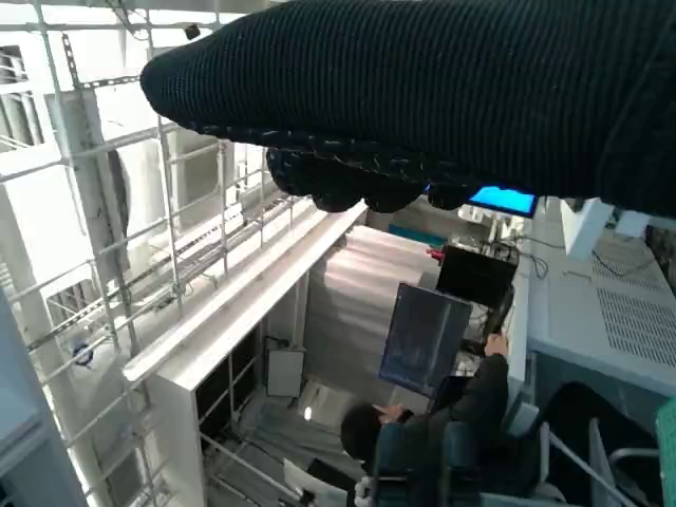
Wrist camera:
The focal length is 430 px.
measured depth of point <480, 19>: 60 millimetres.
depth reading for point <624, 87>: 52 millimetres.
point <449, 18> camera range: 61 millimetres.
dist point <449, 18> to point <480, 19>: 4 millimetres.
